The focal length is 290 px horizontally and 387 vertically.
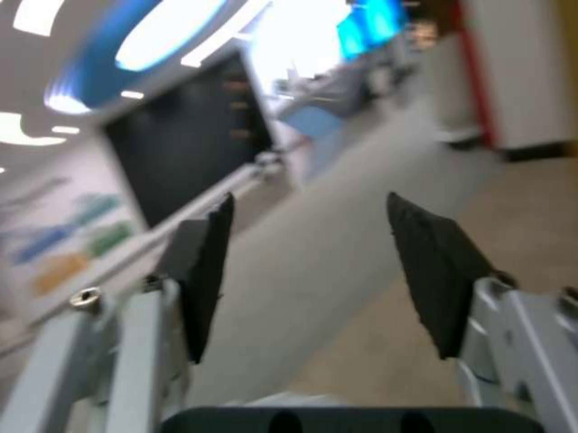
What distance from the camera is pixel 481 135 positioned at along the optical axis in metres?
1.568

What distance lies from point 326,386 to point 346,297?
349mm

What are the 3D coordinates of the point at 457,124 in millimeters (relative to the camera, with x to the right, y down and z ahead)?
(930, -374, 1621)

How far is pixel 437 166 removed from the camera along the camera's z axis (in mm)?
1677

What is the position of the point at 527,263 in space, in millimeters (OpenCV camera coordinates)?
(635, 99, 774)

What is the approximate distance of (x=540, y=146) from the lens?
1130 mm

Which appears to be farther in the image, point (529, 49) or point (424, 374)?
point (529, 49)

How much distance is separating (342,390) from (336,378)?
47 millimetres

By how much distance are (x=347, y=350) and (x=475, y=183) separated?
86.2cm

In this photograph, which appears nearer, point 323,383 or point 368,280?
point 323,383

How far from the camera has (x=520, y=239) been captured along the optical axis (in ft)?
2.810

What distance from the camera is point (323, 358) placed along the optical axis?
35.67 inches

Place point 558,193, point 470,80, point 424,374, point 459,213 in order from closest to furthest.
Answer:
point 424,374, point 558,193, point 459,213, point 470,80

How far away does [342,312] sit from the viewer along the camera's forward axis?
1048 millimetres

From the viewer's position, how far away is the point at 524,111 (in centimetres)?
113.0

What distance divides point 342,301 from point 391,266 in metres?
0.215

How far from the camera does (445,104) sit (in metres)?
1.627

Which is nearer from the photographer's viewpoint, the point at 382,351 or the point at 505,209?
the point at 382,351

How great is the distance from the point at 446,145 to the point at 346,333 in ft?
4.523

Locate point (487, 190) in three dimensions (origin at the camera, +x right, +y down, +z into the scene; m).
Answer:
(0.798, -0.073, 1.176)

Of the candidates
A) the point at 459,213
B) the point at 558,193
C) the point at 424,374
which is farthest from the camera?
the point at 459,213

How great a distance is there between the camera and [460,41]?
142.4 cm

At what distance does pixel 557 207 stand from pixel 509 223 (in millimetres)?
124
